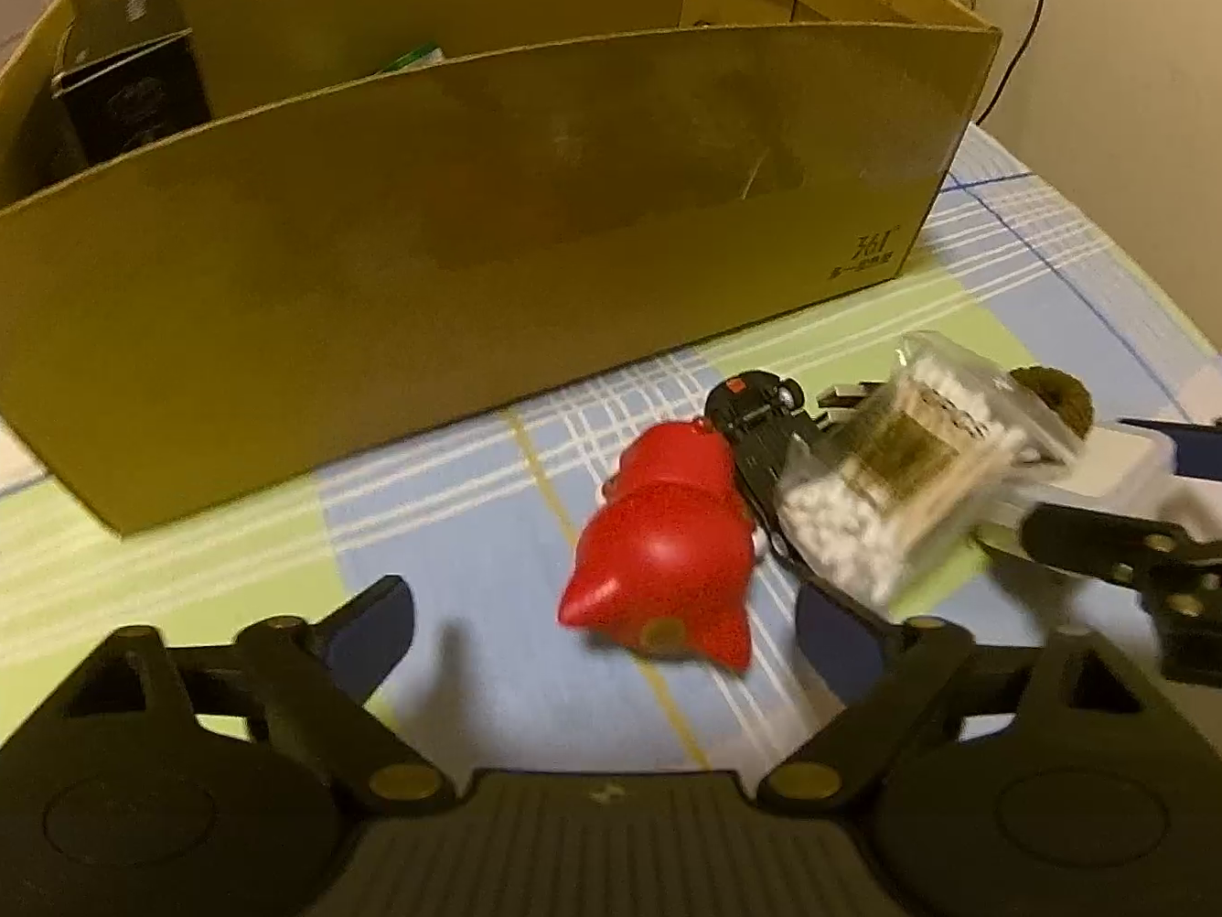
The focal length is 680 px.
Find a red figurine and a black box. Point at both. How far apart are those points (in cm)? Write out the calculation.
Red figurine: at (662, 561), depth ~ 16.0 cm
Black box: at (129, 86), depth ~ 14.2 cm
Gap in the image plane ~ 19.8 cm
Depth gap = 16.0 - 14.2 = 1.8 cm
Straight-line distance = sqrt(gap in the image plane**2 + depth gap**2) = sqrt(19.8**2 + 1.8**2) = 19.9 cm
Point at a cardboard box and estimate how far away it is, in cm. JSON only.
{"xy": [358, 260], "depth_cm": 15.4}
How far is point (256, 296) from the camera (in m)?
0.146
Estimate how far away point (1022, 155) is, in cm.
79.6
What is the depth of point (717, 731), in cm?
17.4
